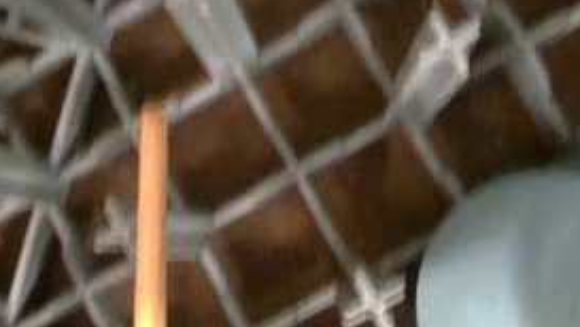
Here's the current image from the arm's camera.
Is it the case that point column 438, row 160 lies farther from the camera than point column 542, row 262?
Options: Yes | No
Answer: Yes
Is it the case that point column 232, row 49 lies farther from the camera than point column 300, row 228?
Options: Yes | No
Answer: No
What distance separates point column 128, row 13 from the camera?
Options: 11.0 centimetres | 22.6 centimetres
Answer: 22.6 centimetres
